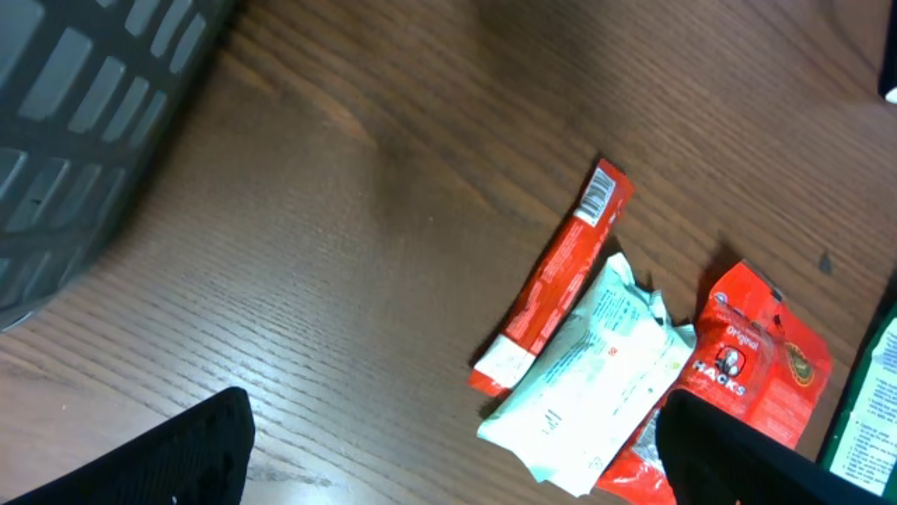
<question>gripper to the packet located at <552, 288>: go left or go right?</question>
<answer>right</answer>
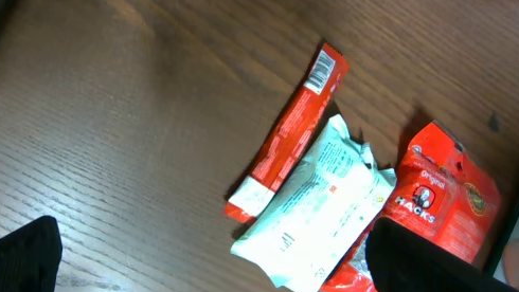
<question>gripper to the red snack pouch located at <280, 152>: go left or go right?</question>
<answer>right</answer>
